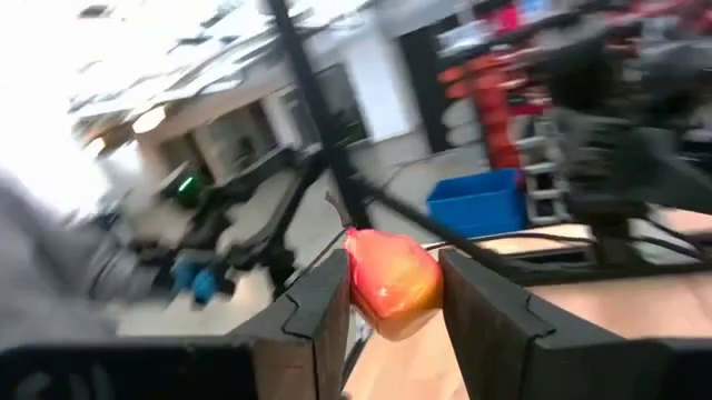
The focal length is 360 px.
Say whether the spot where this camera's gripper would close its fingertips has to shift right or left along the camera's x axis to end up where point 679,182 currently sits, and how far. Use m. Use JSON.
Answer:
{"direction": "right", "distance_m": 0.223}

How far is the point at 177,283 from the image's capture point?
0.566 metres

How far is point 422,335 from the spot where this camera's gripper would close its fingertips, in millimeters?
462

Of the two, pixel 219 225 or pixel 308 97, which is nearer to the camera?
pixel 308 97

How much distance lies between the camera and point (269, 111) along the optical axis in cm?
471.5

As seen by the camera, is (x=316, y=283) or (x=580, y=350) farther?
(x=316, y=283)

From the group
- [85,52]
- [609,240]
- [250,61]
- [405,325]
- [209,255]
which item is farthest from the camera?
[250,61]

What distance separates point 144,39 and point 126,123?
973 millimetres

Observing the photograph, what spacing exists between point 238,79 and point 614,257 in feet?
15.467

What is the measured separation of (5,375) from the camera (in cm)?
3.5

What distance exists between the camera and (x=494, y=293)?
0.073m

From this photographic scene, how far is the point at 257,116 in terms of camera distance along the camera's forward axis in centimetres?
468.8

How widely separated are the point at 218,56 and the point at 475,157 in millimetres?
3491

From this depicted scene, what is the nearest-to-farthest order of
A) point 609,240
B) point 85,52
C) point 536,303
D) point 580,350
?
point 580,350
point 536,303
point 609,240
point 85,52

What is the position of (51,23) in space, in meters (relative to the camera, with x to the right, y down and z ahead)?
(-2.717, -1.569, 3.138)

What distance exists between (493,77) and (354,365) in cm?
203.8

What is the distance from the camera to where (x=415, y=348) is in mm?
504

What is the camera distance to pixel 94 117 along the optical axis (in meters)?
3.861

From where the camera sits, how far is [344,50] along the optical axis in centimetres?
481.5

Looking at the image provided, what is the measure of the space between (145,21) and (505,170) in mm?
3771

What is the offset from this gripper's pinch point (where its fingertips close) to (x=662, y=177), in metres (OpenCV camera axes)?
(0.220, -0.036, 0.156)

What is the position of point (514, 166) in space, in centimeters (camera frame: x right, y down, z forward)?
(100.2, -21.6, 226.0)

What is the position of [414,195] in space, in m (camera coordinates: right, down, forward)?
(0.559, -0.049, 3.481)

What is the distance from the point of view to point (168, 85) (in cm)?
420.4

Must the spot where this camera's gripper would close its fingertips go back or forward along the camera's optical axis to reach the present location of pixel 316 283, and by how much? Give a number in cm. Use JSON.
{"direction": "back", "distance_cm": 3.1}

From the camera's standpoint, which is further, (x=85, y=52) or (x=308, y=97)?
(x=85, y=52)

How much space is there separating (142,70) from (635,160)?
4.825 m
